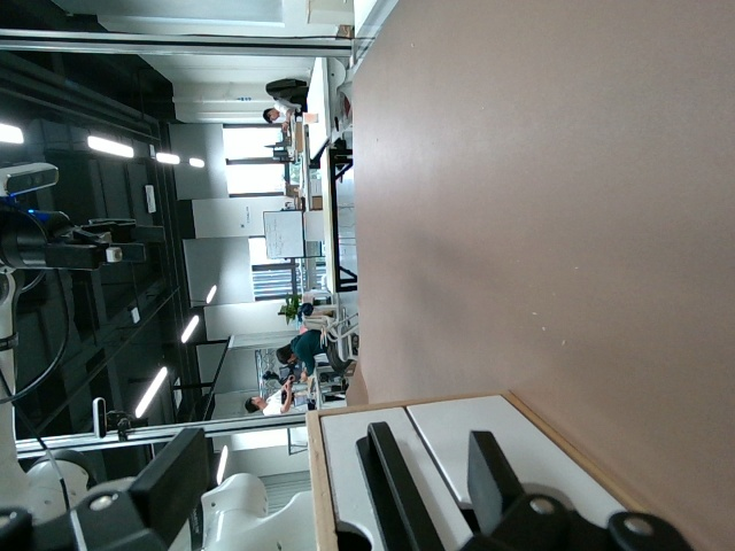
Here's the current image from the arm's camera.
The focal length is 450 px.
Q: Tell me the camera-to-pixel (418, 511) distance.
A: 9.2 in
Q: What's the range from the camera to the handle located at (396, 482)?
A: 10.1 in
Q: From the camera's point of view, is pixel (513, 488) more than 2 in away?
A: yes
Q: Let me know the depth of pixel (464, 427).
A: 14.9 in
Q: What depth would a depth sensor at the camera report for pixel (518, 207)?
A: 16.2 in
